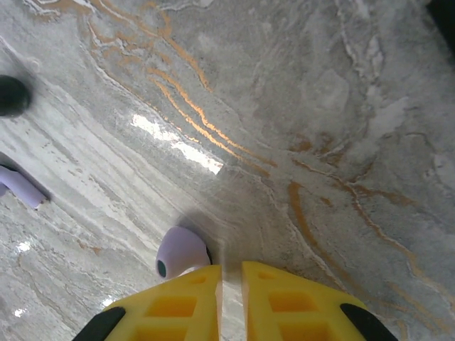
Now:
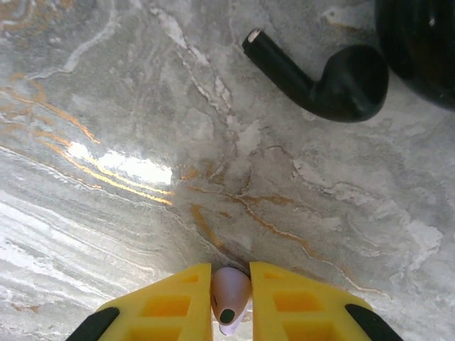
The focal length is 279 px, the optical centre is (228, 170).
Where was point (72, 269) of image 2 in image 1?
[142, 221]
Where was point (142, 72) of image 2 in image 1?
[285, 18]
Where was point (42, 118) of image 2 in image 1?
[160, 55]
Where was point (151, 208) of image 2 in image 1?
[245, 176]
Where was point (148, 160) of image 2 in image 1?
[259, 121]
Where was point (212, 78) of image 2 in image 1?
[367, 36]
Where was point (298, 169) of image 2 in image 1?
[437, 167]
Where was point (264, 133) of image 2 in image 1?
[409, 115]
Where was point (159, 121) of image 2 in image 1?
[286, 79]
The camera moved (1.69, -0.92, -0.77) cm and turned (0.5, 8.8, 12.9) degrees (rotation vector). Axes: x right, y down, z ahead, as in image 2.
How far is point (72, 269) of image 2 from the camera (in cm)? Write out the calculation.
Match in image 1: (142, 221)
Lens distortion: small
With the camera's turn undone = (142, 221) rotated by (-0.5, -8.8, -12.9) degrees = (108, 251)
Parallax in x = 108 - 72 = 36 px
Pixels from centre = 108 - 228 = -120 px
Depth = (focal length * move right - pixels from centre * move ahead) / parallax = (279 * 1.69 - (-120) * (-0.77)) / 36 = (471.51 - 92.4) / 36 = 379.11 / 36 = 10.5 cm
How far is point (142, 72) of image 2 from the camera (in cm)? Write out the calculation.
Match in image 1: (285, 18)
Lens distortion: small
With the camera's turn undone = (285, 18) rotated by (-0.5, -8.8, -12.9) degrees = (207, 19)
Parallax in x = 207 - 142 = 65 px
Pixels from centre = 207 - 228 = -21 px
Depth = (focal length * move right - pixels from centre * move ahead) / parallax = (279 * 1.69 - (-21) * (-0.77)) / 65 = (471.51 - 16.17) / 65 = 455.34 / 65 = 7.0 cm
